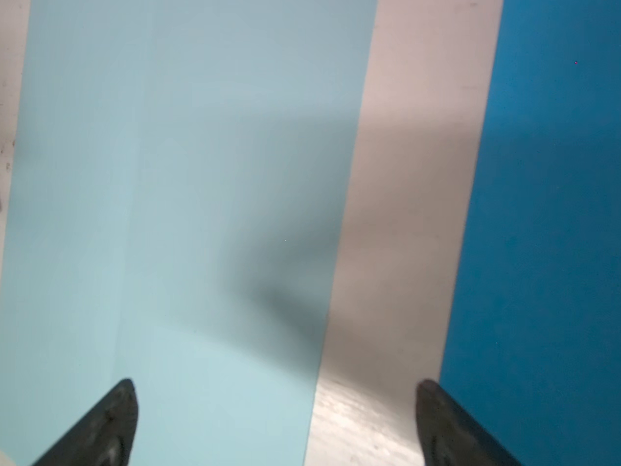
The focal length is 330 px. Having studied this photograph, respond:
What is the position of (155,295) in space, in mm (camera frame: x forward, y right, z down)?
(150, -74, 28)

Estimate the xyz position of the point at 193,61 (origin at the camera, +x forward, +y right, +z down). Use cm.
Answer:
(13.9, -5.4, -7.3)

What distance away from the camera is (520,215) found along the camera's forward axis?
110mm

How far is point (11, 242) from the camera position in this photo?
183 mm

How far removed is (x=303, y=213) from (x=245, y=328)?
5.2cm

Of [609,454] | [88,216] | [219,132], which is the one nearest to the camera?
[609,454]

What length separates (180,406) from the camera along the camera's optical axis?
5.86 inches

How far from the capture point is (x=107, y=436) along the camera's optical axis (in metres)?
0.08

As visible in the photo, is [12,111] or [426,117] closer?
[426,117]

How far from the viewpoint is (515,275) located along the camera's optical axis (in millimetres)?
111

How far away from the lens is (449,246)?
0.380ft

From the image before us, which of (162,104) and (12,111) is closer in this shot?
(162,104)

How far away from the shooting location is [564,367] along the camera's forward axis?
0.356 ft

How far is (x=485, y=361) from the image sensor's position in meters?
0.12

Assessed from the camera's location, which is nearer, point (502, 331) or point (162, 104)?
point (502, 331)

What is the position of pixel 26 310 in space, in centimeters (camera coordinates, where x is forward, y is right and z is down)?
(18.0, -17.0, 4.3)

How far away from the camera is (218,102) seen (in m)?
0.14

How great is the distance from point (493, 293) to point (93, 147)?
188mm

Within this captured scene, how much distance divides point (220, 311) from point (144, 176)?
0.07m

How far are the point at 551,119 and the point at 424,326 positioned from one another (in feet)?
0.23

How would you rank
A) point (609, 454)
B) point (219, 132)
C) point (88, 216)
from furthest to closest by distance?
point (88, 216) → point (219, 132) → point (609, 454)

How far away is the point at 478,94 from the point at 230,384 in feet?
0.45

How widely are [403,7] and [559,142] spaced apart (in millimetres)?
64
